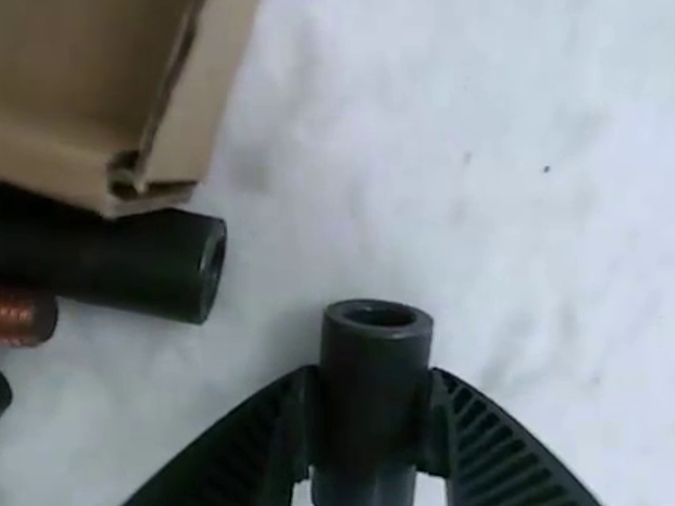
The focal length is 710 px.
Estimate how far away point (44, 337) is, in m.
0.112
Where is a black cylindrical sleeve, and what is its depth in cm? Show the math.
Position in the image: (375, 345)
Edge pixels: (322, 409), (425, 418)
Size in pixels = sqrt((425 - 322)^2 + (418 - 409)^2) = 103 px
True size ≈ 1.7 cm
Depth = focal length * true size / size in pixels = 710 * 1.7 / 103 = 11.7 cm
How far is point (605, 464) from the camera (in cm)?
13.6
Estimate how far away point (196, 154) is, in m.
0.114
